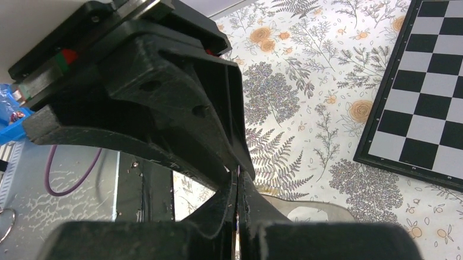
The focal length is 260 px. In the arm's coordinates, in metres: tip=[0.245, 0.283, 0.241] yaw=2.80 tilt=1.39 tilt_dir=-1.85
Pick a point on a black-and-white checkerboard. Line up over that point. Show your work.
Black-and-white checkerboard: pixel (424, 140)
Spot straight below the gripper: (301, 238)
Gap right in the image ≈ 0.169 m
Gap up in the image ≈ 0.104 m
Image right, in the arm's axes = (cos(yaw), sin(yaw)) = (cos(2.80), sin(2.80)) = (-0.942, 0.335)
Image up, in the arm's axes = (-sin(yaw), cos(yaw)) = (-0.335, -0.942)
Move = gap right × image right + gap up × image up = 0.169 × (-0.942, 0.335) + 0.104 × (-0.335, -0.942) = (-0.194, -0.041) m
Target = tip + move = (0.245, 0.283) + (-0.194, -0.041) = (0.051, 0.242) m
Distance to move = √((-0.194)² + (-0.041)²) = 0.198 m
Lined up before the move (within 0.02 m)? 0.198 ≥ 0.02, so no
